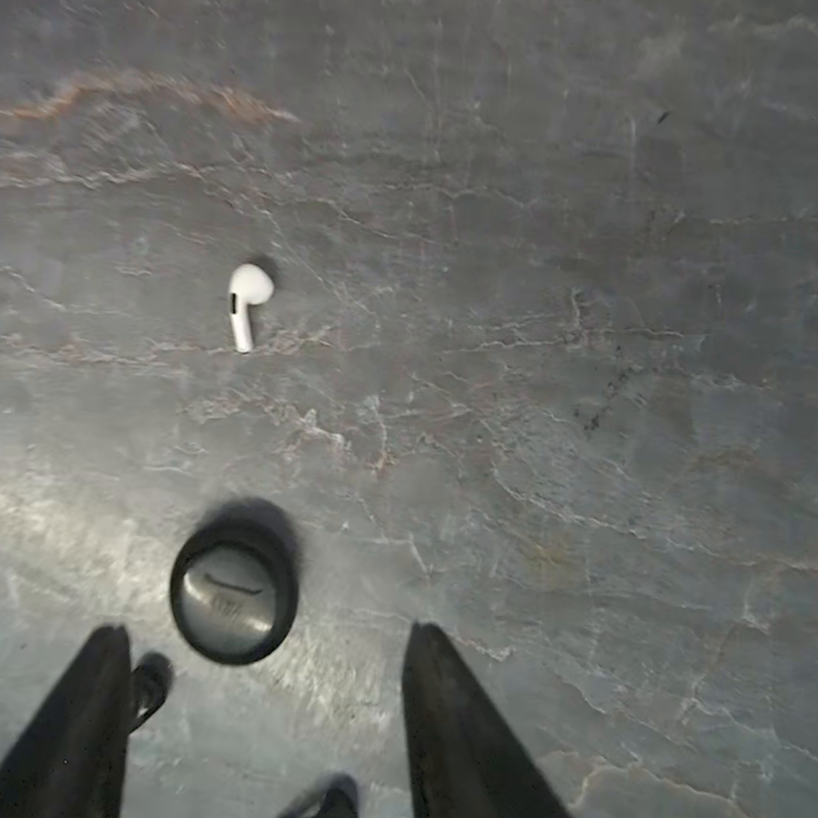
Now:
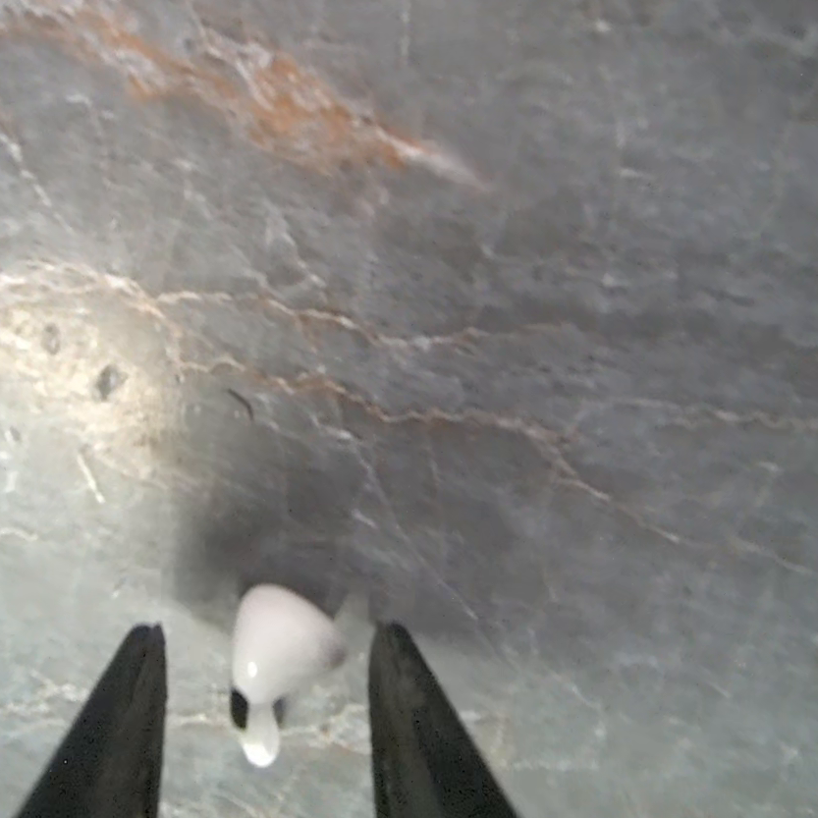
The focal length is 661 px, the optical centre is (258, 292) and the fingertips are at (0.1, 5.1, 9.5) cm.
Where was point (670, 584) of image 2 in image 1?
[388, 254]
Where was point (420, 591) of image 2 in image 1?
[301, 272]
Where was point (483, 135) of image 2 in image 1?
[298, 106]
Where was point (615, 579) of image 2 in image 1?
[369, 256]
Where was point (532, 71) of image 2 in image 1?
[309, 86]
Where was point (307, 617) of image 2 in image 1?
[259, 274]
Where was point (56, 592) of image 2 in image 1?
[161, 297]
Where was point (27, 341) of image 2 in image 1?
[152, 192]
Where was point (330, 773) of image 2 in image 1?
[275, 368]
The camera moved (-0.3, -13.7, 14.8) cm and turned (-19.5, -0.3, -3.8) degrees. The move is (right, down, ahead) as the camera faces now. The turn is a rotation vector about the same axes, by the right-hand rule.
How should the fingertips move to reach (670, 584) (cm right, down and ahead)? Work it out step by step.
Match in image 1: (388, 254)
Lens distortion: small
Without the rotation = (388, 254) rotated by (19.5, 0.3, 3.8) degrees = (413, 24)
Shift in y = 24 - 584 = -560 px
Pixels from centre = 24 - 292 = -268 px
Depth = (focal length * move down - pixels from centre * move ahead) / shift = (661 * (-13.7) - (-268) * 14.8) / (-560) = (-9055.7 - (-3966.4)) / (-560) = -5089.3 / (-560) = 9.1 cm
Right of the camera ≈ 5.7 cm
Down from the camera ≈ 3.8 cm
Offset = (right, down, depth) - fingertips = (5.7, 3.8, 9.1) - (0.1, 5.1, 9.5) = (5.6, -1.3, -0.4) cm
Between the fingers? no
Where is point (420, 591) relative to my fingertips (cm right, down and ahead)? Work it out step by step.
Match in image 1: (301, 272)
Lens distortion: small
Without the rotation = (301, 272) rotated by (19.5, 0.3, 3.8) degrees = (317, 39)
Shift in y = 39 - 591 = -552 px
Pixels from centre = 39 - 292 = -253 px
Depth = (focal length * move down - pixels from centre * move ahead) / shift = (661 * (-13.7) - (-253) * 14.8) / (-552) = (-9055.7 - (-3744.4)) / (-552) = -5311.3 / (-552) = 9.6 cm
Right of the camera ≈ 2.4 cm
Down from the camera ≈ 4.1 cm
Offset = (right, down, depth) - fingertips = (2.4, 4.1, 9.6) - (0.1, 5.1, 9.5) = (2.3, -1.0, 0.1) cm
Between the fingers? maybe
